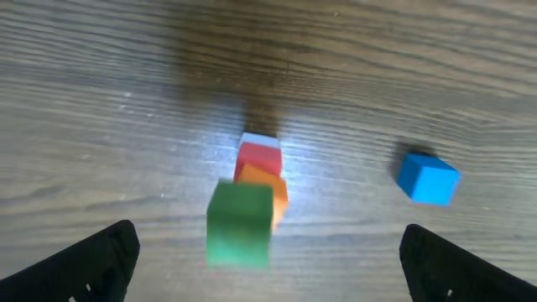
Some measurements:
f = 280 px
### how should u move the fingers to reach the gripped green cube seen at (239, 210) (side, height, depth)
11 millimeters to the left, 4 millimeters up, 10 millimeters forward

